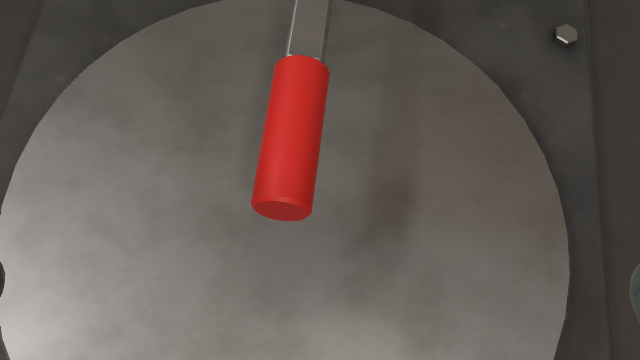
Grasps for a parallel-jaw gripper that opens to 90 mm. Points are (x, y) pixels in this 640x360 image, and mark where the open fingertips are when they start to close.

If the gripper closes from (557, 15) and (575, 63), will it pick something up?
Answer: Yes

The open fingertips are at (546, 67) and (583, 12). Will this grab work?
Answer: Yes

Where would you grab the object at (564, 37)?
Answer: [[537, 23], [589, 53]]

